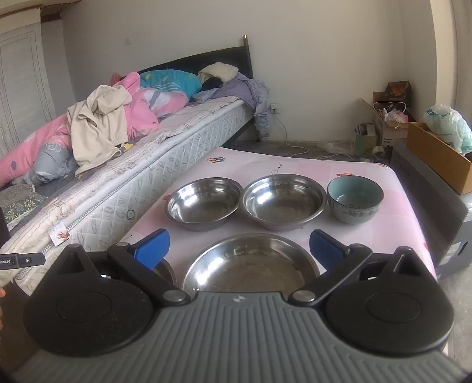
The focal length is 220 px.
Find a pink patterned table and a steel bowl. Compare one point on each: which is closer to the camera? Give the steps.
Pink patterned table: pixel (392, 212), depth: about 38.0 cm
Steel bowl: pixel (203, 203), depth: about 48.9 cm
Compare the depths: 38.0 < 48.9
Answer: pink patterned table
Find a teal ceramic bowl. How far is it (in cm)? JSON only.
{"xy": [354, 199], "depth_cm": 42.0}
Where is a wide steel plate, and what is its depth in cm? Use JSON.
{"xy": [251, 265], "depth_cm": 33.0}
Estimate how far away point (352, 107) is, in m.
1.604
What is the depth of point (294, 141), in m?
1.956
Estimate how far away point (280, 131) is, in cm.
196.8
